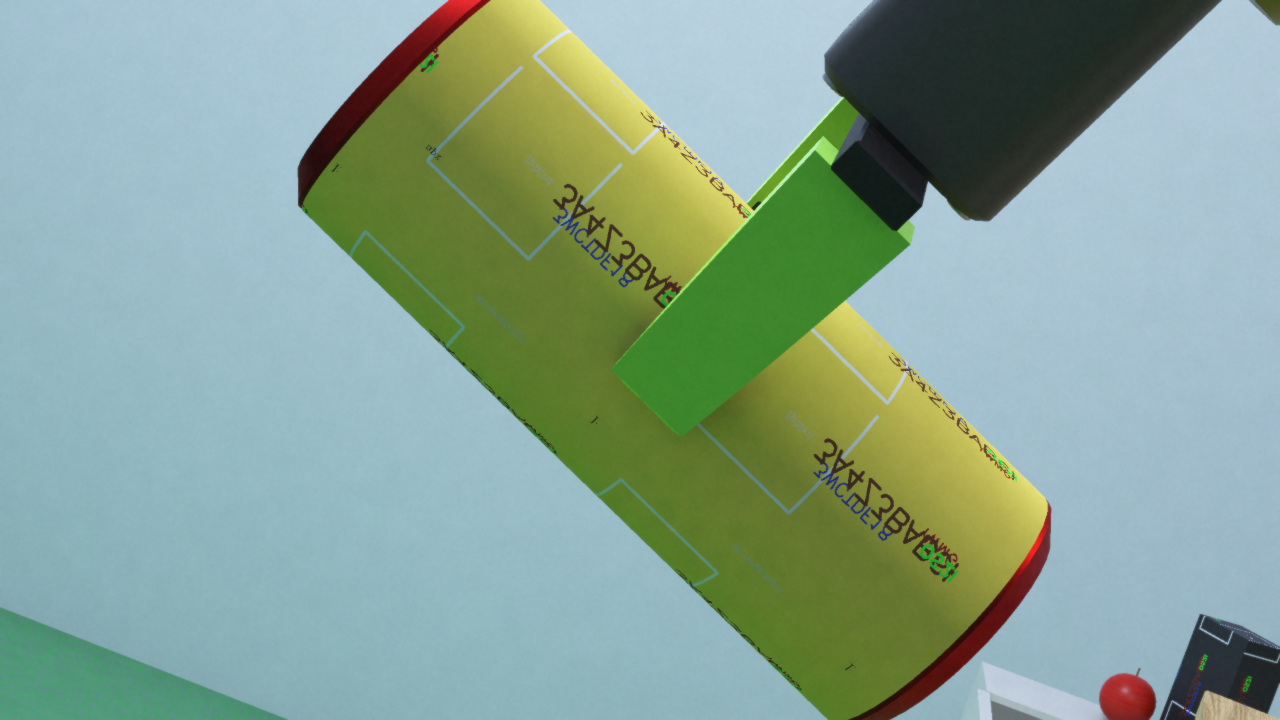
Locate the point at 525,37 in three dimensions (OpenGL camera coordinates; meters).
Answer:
(-0.018, 0.052, -0.331)

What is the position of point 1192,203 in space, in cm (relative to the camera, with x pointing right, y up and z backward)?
(88.9, 25.2, -332.5)

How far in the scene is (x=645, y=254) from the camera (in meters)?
0.33

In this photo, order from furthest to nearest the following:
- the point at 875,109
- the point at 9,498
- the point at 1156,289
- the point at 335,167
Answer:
the point at 9,498
the point at 1156,289
the point at 335,167
the point at 875,109

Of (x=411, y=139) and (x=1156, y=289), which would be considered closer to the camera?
(x=411, y=139)

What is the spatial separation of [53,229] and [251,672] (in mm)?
840

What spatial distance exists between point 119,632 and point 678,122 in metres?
1.31

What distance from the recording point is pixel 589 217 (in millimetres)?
324

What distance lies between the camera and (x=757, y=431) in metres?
0.33

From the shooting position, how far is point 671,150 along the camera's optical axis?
0.34 meters

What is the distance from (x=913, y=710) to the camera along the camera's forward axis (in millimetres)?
3423

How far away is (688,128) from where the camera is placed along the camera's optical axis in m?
3.43

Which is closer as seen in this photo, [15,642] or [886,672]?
[886,672]

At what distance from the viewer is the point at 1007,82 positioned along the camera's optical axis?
303 millimetres

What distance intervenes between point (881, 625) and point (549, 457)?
3.16m

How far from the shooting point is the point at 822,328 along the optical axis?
334 mm

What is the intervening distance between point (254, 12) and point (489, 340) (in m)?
3.30
